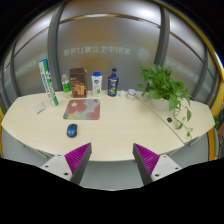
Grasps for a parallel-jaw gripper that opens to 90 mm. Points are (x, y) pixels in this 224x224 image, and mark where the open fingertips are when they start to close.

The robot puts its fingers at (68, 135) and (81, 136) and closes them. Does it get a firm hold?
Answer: No

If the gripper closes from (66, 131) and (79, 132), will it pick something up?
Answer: Yes

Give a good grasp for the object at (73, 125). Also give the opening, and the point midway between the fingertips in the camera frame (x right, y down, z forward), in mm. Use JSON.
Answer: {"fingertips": [[66, 135], [78, 127]], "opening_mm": 90, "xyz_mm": [-229, 114, 461]}

